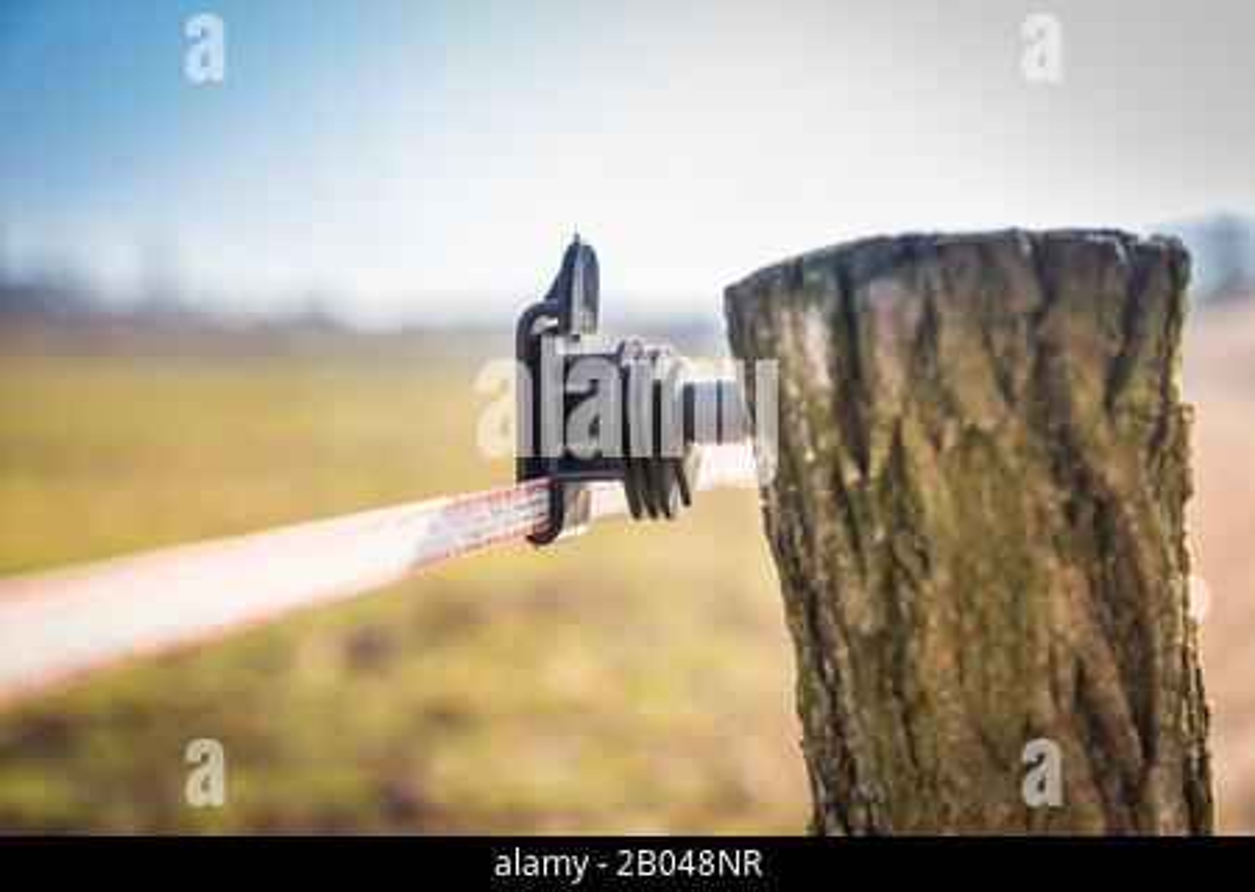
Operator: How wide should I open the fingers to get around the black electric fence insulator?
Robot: 2.0 inches
